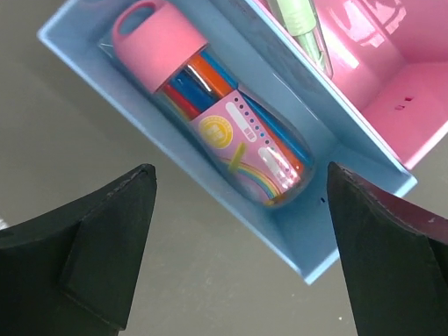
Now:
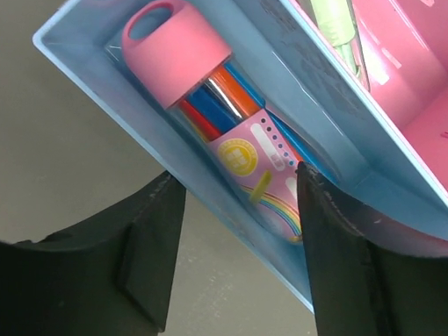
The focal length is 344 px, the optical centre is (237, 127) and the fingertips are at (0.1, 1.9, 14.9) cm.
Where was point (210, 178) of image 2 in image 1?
[193, 151]
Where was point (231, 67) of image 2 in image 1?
[206, 54]
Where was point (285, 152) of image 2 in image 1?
[256, 125]
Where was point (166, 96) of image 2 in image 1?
[152, 82]
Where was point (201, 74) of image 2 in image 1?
[180, 61]
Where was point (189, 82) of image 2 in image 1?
[170, 69]
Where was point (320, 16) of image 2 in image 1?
[284, 9]
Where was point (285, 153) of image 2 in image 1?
[256, 126]
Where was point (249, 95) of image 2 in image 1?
[223, 78]
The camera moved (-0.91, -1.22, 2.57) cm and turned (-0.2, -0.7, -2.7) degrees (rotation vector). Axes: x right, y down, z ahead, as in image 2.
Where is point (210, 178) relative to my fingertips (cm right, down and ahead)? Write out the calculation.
Match in image 1: (193, 151)
Lens distortion: small
With the camera's turn undone = (193, 151) rotated by (0.2, 0.7, 2.7) degrees = (196, 148)
Shift in y = 148 - 178 = -30 px
Pixels from centre = 148 - 127 = 21 px
Depth = (focal length * move down - pixels from centre * move ahead) / shift = (344 * (-1.22) - 21 * 2.57) / (-30) = (-419.68 - 53.97) / (-30) = -473.65 / (-30) = 15.8 cm
Right of the camera = (x - centre x) * depth / focal length = (210 - 237) * 15.8 / 344 = -1.2 cm
Down from the camera = (y - centre y) * depth / focal length = (178 - 127) * 15.8 / 344 = 2.3 cm
Offset = (right, down, depth) - fingertips = (-1.2, 2.3, 15.8) - (0.1, 1.9, 14.9) = (-1.3, 0.4, 0.9) cm
Is that point where the fingertips would close? yes
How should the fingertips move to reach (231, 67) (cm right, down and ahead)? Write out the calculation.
Match in image 1: (206, 54)
Lens distortion: small
With the camera's turn undone = (206, 54) rotated by (0.2, 0.7, 2.7) degrees = (214, 52)
Shift in x = 214 - 231 = -17 px
Pixels from centre = 214 - 237 = -23 px
Depth = (focal length * move right - pixels from centre * move ahead) / shift = (344 * (-0.91) - (-23) * 2.57) / (-17) = (-313.04 - (-59.11)) / (-17) = -253.93 / (-17) = 14.9 cm
Right of the camera = (x - centre x) * depth / focal length = (231 - 237) * 14.9 / 344 = -0.3 cm
Down from the camera = (y - centre y) * depth / focal length = (67 - 127) * 14.9 / 344 = -2.6 cm
Offset = (right, down, depth) - fingertips = (-0.3, -2.6, 14.9) - (0.1, 1.9, 14.9) = (-0.4, -4.5, 0.0) cm
Is that point where the fingertips would close? no
